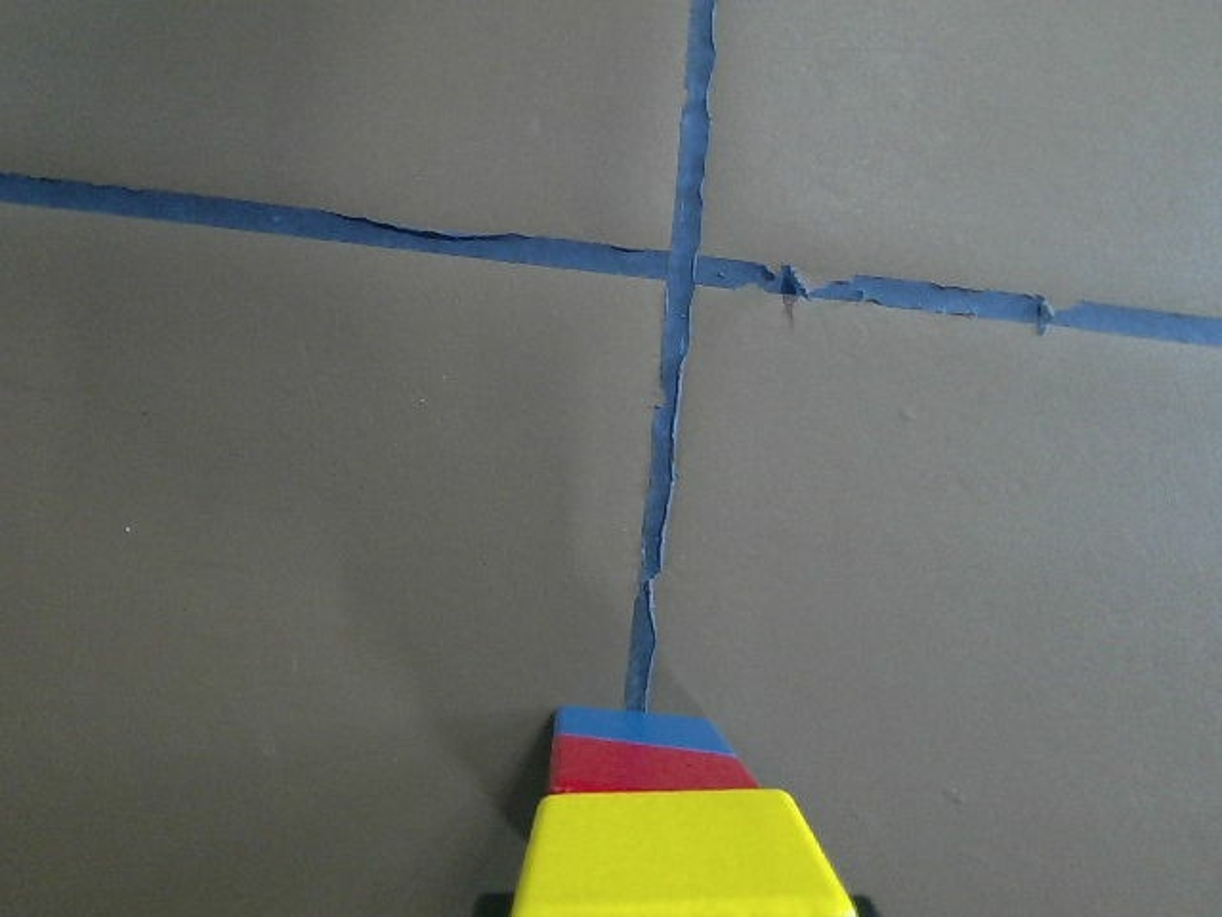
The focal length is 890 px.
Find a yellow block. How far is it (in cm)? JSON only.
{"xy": [701, 851], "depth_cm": 15.1}
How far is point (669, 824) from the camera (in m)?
0.161
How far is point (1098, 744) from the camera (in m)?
0.295
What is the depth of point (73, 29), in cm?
29.0
